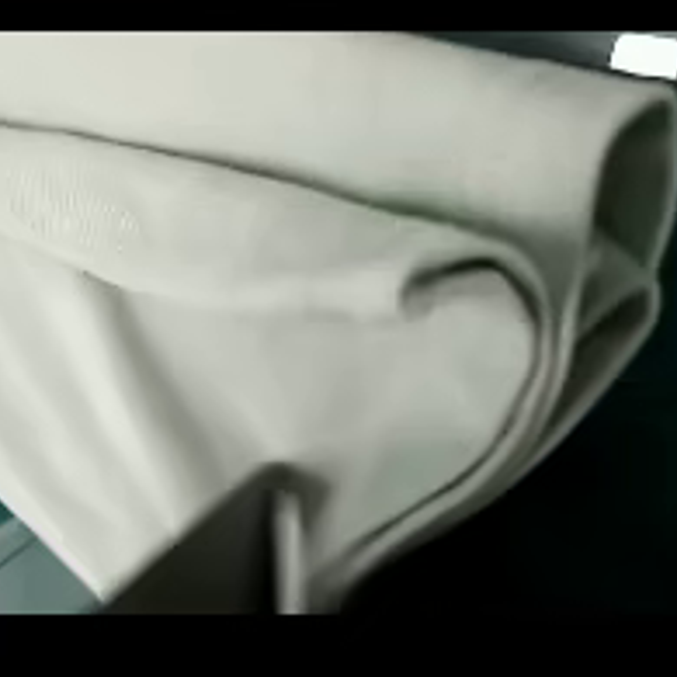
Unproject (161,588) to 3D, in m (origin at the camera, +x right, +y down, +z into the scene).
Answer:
(-0.025, 0.035, 0.108)

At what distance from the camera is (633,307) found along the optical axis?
0.411 feet

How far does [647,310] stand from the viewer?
125 millimetres

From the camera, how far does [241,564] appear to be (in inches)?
4.71

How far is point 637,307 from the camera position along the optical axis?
125 millimetres

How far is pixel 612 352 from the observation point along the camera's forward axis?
0.13 metres

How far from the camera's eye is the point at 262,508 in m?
0.14

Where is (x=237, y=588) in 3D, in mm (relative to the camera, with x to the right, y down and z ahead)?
(-15, 37, 117)

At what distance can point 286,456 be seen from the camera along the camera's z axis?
6.17 inches

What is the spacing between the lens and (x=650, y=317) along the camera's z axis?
126mm

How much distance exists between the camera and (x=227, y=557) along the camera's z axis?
119 millimetres
